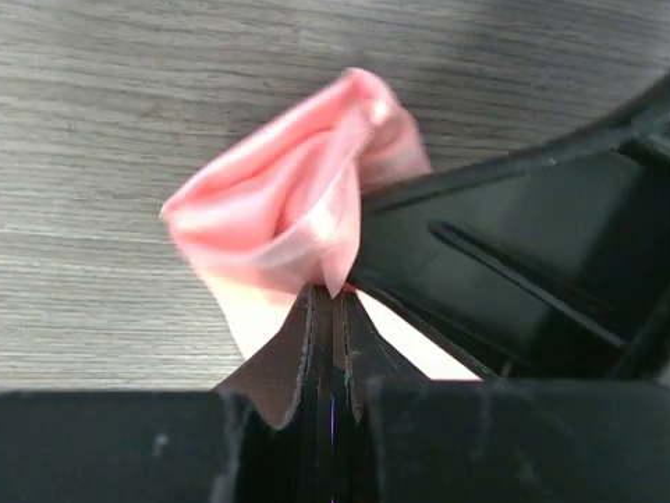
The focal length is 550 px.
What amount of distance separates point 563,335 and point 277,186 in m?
0.077

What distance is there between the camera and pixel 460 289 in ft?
0.420

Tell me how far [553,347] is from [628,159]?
43 millimetres

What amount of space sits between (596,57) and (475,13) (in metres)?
0.045

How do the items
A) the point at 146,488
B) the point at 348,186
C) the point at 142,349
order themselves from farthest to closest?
the point at 142,349
the point at 348,186
the point at 146,488

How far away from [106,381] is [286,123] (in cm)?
11.0

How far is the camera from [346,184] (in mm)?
136

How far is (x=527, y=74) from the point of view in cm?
17.0

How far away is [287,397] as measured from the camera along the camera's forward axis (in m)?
0.078

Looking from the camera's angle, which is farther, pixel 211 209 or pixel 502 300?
pixel 211 209

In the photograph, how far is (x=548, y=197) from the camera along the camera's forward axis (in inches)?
4.50

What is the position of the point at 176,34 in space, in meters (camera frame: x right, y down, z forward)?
(-0.043, -0.059, 0.147)

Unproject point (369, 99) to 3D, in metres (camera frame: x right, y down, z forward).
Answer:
(0.009, -0.041, 0.147)

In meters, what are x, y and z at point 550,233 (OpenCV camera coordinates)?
(0.046, -0.004, 0.116)

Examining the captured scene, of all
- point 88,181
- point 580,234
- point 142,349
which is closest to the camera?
point 580,234

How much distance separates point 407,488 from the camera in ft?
0.101

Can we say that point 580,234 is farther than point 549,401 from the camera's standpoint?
Yes

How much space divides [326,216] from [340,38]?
0.057 metres

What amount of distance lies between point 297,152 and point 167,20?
5.0cm

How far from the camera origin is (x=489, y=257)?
4.83 inches

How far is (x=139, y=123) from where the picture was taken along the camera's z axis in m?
0.155

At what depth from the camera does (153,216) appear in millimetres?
167

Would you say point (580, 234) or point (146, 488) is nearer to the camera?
point (146, 488)
